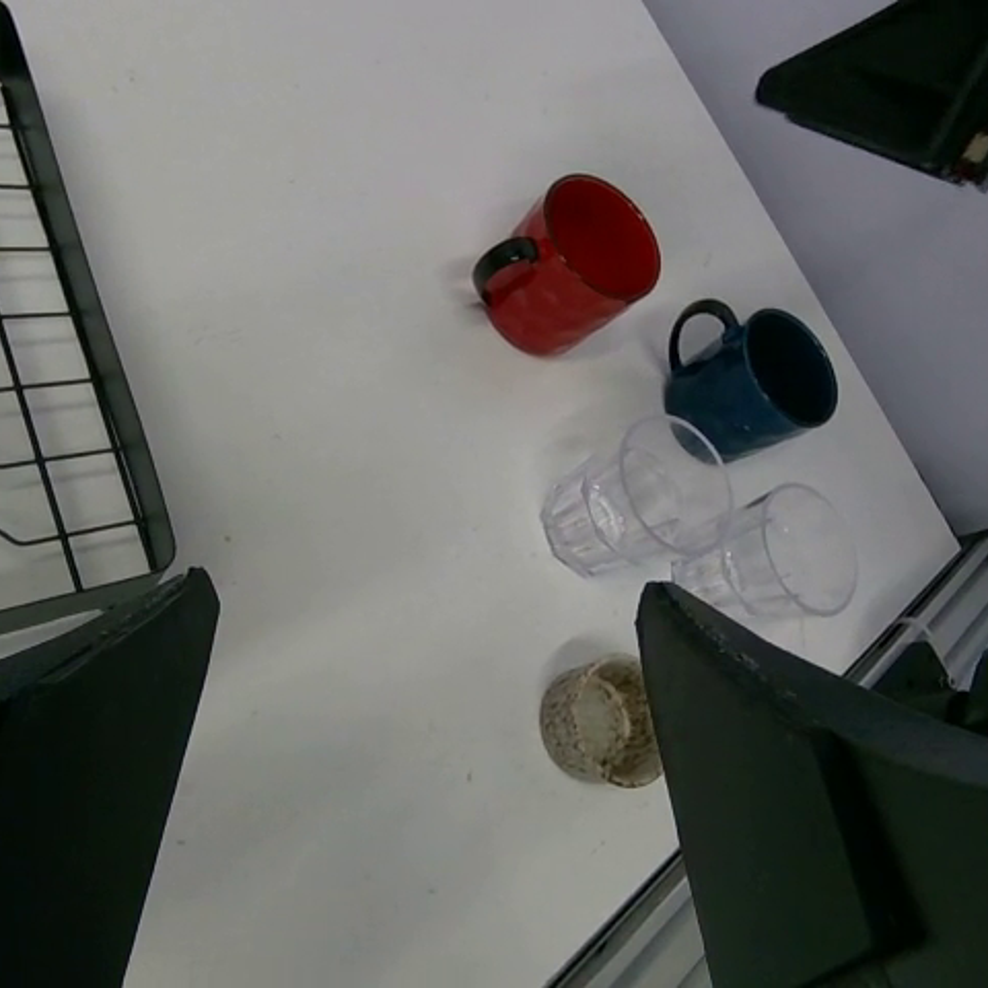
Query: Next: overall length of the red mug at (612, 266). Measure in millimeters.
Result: approx. 116 millimeters
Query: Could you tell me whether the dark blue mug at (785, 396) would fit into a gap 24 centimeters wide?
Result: yes
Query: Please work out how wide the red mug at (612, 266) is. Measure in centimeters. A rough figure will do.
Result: approx. 8 centimeters
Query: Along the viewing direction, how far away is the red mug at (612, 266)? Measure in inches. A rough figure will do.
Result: approx. 21 inches
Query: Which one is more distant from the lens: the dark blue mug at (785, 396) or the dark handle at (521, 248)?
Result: the dark blue mug
